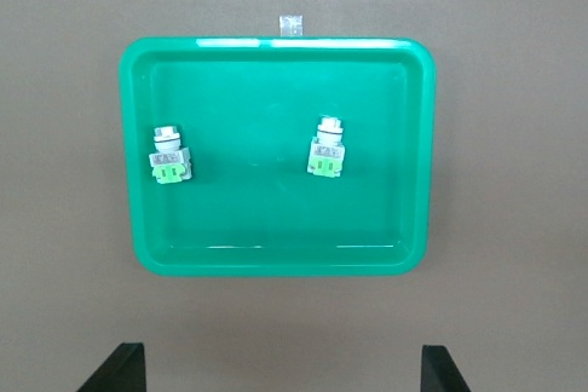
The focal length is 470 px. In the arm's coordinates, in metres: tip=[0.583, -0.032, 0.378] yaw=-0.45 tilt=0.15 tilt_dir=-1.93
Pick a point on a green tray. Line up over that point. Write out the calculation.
Green tray: at (245, 99)
Spot straight below the gripper: (300, 153)
Gap right in the image ~ -0.061 m
Gap up in the image ~ 0.062 m
Image right, in the arm's axes = (cos(yaw), sin(yaw)) = (cos(-0.45), sin(-0.45)) = (0.900, -0.435)
Image up, in the arm's axes = (-sin(yaw), cos(yaw)) = (0.435, 0.900)
Move = gap right * image right + gap up * image up = -0.061 * (0.900, -0.435) + 0.062 * (0.435, 0.900) = (-0.028, 0.082) m
Goal = tip + move = (0.583, -0.032) + (-0.028, 0.082) = (0.555, 0.050) m
Length of the move = sqrt((-0.028)**2 + 0.082**2) = 0.087 m
Already lined up (within 0.02 m)? 0.087 >= 0.02, so no
